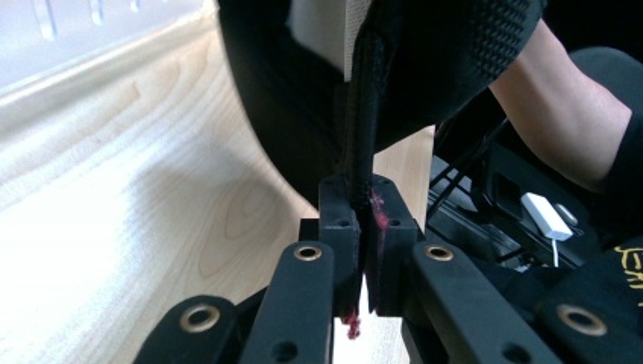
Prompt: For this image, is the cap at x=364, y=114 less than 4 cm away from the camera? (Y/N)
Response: N

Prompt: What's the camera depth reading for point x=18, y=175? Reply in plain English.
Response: Depth: 17.9 cm.

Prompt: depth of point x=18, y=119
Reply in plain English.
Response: The camera is 19.8 cm from point x=18, y=119.

